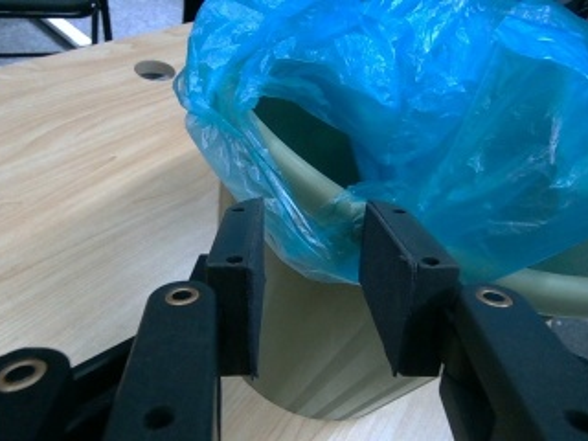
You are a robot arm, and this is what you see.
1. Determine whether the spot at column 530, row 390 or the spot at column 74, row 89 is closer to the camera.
the spot at column 530, row 390
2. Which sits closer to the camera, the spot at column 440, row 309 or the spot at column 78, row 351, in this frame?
the spot at column 440, row 309
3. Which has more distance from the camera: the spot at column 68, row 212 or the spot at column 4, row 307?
the spot at column 68, row 212
